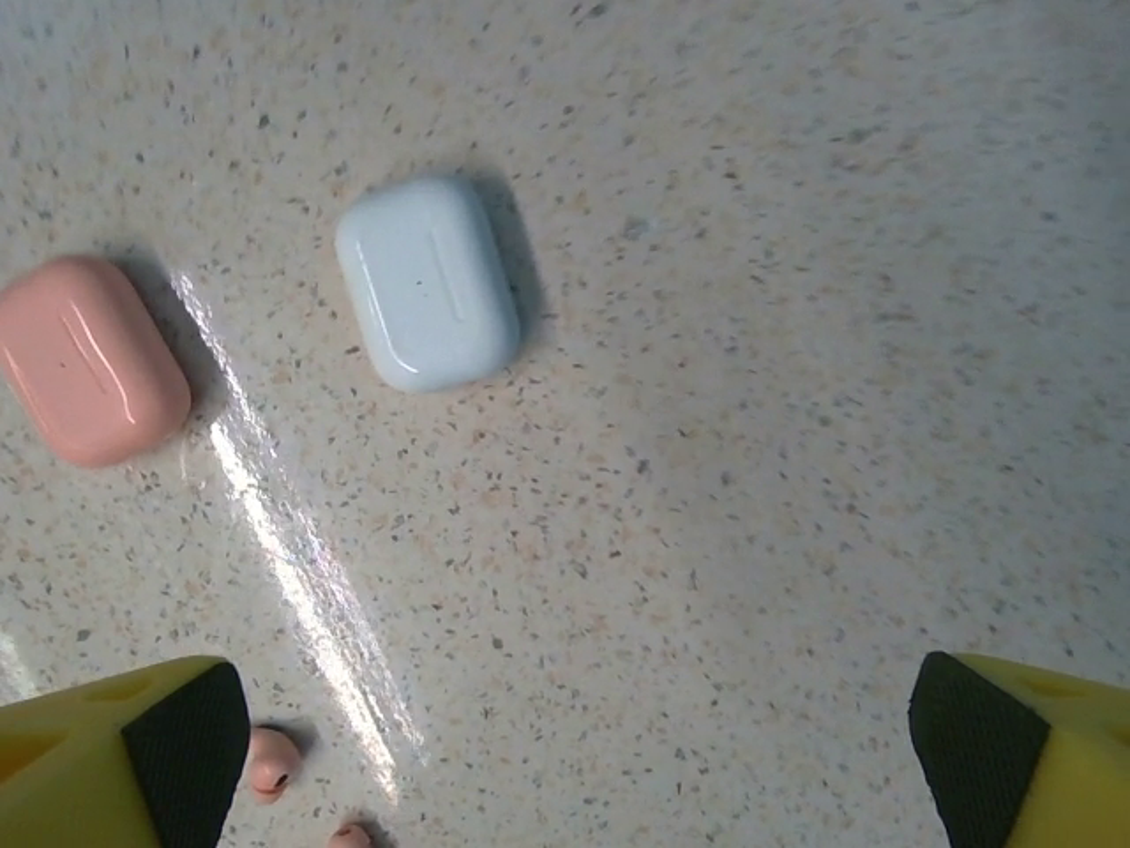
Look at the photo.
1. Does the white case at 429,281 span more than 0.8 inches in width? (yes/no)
yes
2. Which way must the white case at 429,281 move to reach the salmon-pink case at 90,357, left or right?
left
